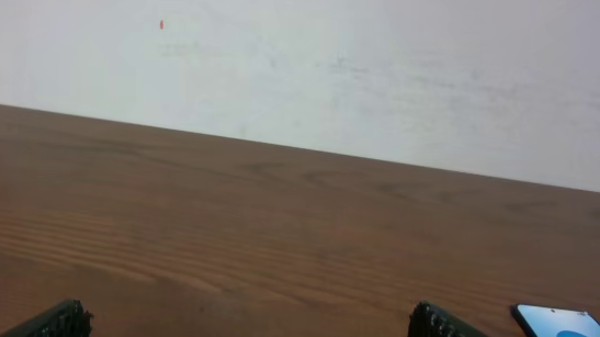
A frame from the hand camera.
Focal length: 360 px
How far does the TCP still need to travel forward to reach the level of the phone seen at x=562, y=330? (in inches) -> The remaining forward travel before the fingers are even with the phone seen at x=562, y=330 is 6.4 in.
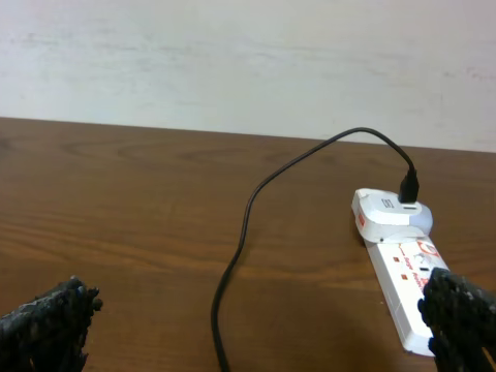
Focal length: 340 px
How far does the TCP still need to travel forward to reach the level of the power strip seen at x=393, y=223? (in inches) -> The remaining forward travel before the fingers are even with the power strip seen at x=393, y=223 is 8.0 in.
